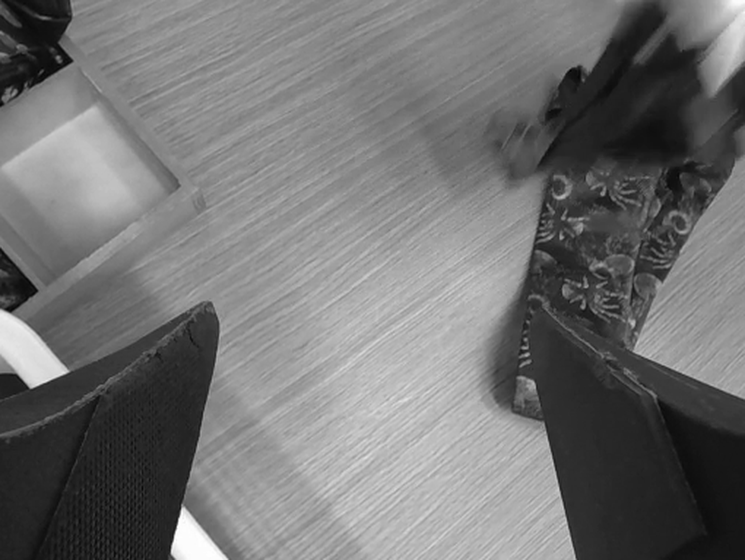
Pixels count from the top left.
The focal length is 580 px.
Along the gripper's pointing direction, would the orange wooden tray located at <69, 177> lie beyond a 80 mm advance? yes
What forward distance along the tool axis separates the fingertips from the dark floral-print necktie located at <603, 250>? about 160 mm
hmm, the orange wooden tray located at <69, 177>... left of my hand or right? left
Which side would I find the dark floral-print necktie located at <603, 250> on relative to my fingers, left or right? right
